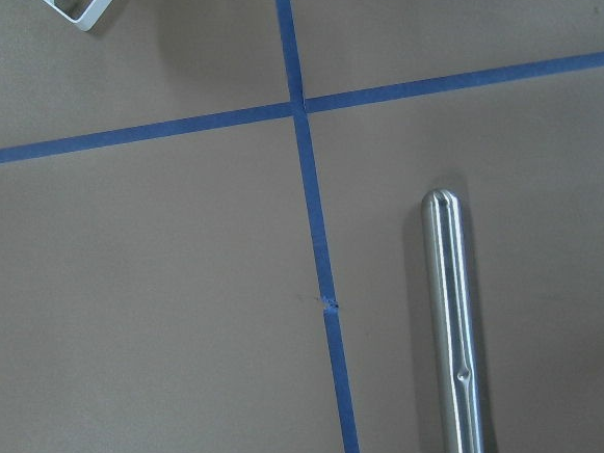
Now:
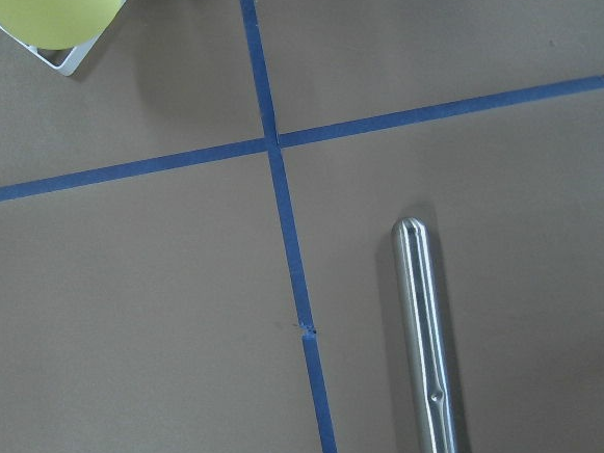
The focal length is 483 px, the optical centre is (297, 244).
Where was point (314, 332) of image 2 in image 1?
[336, 307]
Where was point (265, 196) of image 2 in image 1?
[289, 164]
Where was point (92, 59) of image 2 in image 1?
[111, 14]
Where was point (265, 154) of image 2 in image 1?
[291, 119]
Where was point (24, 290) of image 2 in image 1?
[37, 254]
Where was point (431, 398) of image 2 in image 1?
[457, 377]
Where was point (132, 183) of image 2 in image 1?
[151, 146]
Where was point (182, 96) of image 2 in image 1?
[205, 55]
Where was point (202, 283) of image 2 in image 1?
[221, 252]
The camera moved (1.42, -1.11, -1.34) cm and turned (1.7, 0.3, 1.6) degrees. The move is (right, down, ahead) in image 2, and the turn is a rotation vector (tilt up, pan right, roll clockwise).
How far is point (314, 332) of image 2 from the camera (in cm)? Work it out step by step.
Same point in image 1: (336, 307)
Lens distortion: small
Without the rotation = (336, 307) rotated by (-1.7, -0.3, -1.6) degrees = (336, 321)
Shift in x = 336 - 314 = 22 px
Pixels from centre = 336 - 297 = 39 px
Depth = (focal length * move right - pixels from centre * move ahead) / shift = (483 * 1.42 - 39 * (-1.34)) / 22 = (685.86 - (-52.26)) / 22 = 738.12 / 22 = 33.6 cm
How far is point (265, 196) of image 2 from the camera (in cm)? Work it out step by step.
Same point in image 1: (289, 164)
Lens distortion: small
Without the rotation = (289, 164) rotated by (-1.7, -0.3, -1.6) degrees = (284, 179)
Shift in x = 284 - 265 = 19 px
Pixels from centre = 284 - 297 = -13 px
Depth = (focal length * move right - pixels from centre * move ahead) / shift = (483 * 1.42 - (-13) * (-1.34)) / 19 = (685.86 - 17.42) / 19 = 668.44 / 19 = 35.2 cm
